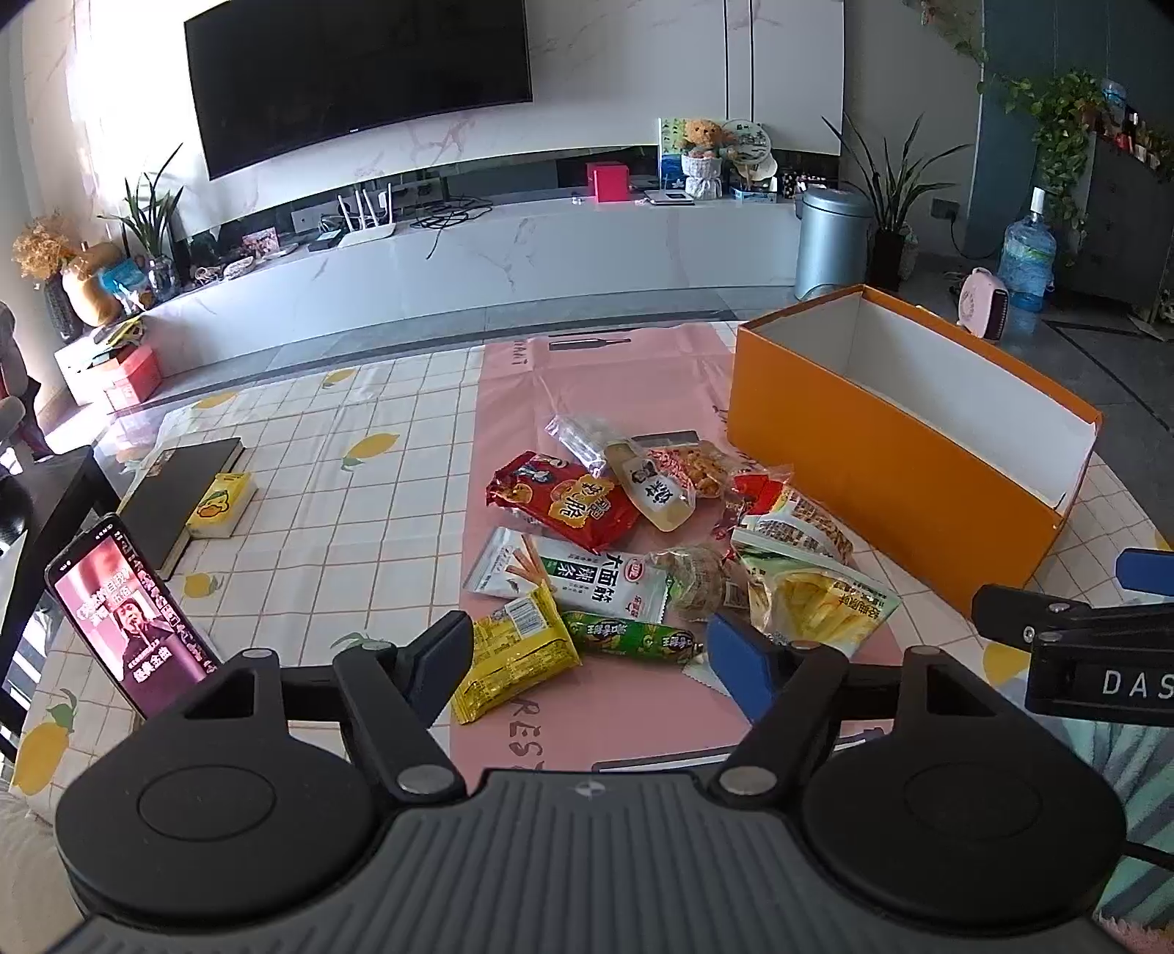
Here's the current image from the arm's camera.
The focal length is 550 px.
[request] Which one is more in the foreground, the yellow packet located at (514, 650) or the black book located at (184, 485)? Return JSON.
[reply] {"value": "yellow packet"}
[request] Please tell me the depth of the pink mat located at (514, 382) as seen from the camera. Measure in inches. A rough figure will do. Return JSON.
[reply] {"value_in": 22}
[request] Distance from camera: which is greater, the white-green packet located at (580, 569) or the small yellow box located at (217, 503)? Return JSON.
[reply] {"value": "small yellow box"}
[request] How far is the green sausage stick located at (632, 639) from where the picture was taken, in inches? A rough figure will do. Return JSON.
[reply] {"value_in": 12}
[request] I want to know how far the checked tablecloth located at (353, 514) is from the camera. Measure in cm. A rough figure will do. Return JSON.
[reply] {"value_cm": 44}
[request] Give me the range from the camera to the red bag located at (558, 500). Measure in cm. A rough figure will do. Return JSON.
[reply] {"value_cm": 39}
